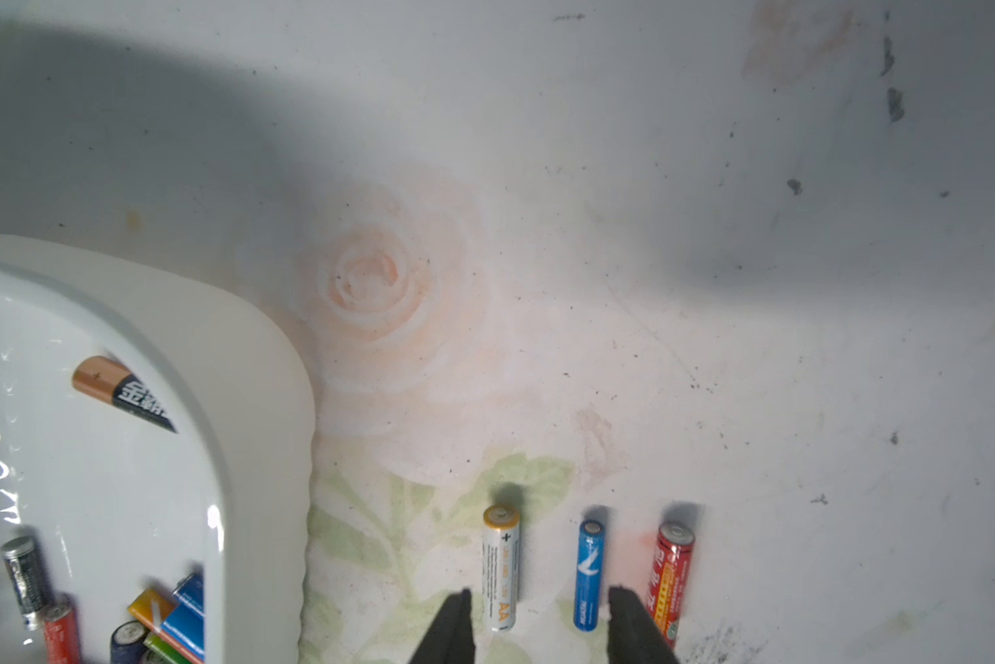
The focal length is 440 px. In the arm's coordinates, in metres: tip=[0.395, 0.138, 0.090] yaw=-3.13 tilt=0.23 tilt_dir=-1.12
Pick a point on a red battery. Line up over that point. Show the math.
Red battery: at (58, 617)
Going straight down, the gripper lands at: (549, 439)
Error right in the picture ≈ -0.230 m
Error up in the picture ≈ -0.091 m
Picture right, in the arm's axes = (cos(yaw), sin(yaw)) = (cos(-3.13), sin(-3.13)) = (-1.000, -0.012)
Picture up, in the arm's axes = (-sin(yaw), cos(yaw)) = (0.012, -1.000)
Move = error right * picture right + error up * picture up = -0.230 * (-1.000, -0.012) + (-0.091) * (0.012, -1.000) = (0.229, 0.094) m
Target = tip + move = (0.395, 0.138) + (0.229, 0.094) = (0.624, 0.232) m
Distance to move = sqrt(0.229^2 + 0.094^2) = 0.248 m
Lined up before moving (within 0.02 m)? 0.248 >= 0.02, so no
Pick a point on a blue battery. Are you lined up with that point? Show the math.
Blue battery: at (591, 530)
Going straight down, the gripper lands at: (549, 439)
Error right in the picture ≈ 0.017 m
Error up in the picture ≈ -0.032 m
Picture right, in the arm's axes = (cos(yaw), sin(yaw)) = (cos(-3.13), sin(-3.13)) = (-1.000, -0.012)
Picture up, in the arm's axes = (-sin(yaw), cos(yaw)) = (0.012, -1.000)
Move = error right * picture right + error up * picture up = 0.017 * (-1.000, -0.012) + (-0.032) * (0.012, -1.000) = (-0.017, 0.032) m
Target = tip + move = (0.395, 0.138) + (-0.017, 0.032) = (0.378, 0.170) m
Distance to move = sqrt((-0.017)^2 + 0.032^2) = 0.036 m
Lined up (within 0.02 m)? 0.036 >= 0.02, so no
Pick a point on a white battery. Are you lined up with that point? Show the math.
White battery: at (499, 516)
Going straight down, the gripper lands at: (549, 439)
Error right in the picture ≈ -0.019 m
Error up in the picture ≈ -0.028 m
Picture right, in the arm's axes = (cos(yaw), sin(yaw)) = (cos(-3.13), sin(-3.13)) = (-1.000, -0.012)
Picture up, in the arm's axes = (-sin(yaw), cos(yaw)) = (0.012, -1.000)
Move = error right * picture right + error up * picture up = -0.019 * (-1.000, -0.012) + (-0.028) * (0.012, -1.000) = (0.019, 0.028) m
Target = tip + move = (0.395, 0.138) + (0.019, 0.028) = (0.414, 0.166) m
Distance to move = sqrt(0.019^2 + 0.028^2) = 0.034 m
Lined up (within 0.02 m)? 0.034 >= 0.02, so no
